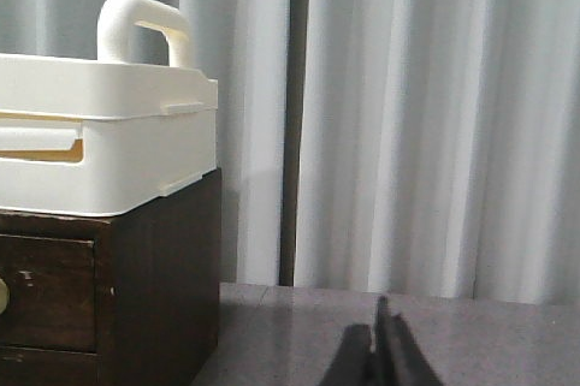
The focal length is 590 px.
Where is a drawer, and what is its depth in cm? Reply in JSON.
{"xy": [47, 273], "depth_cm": 39.4}
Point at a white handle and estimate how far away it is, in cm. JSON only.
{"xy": [126, 9], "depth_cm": 41.9}
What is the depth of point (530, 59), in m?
0.801
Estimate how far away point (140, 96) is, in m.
0.419
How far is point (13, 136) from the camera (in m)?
0.382
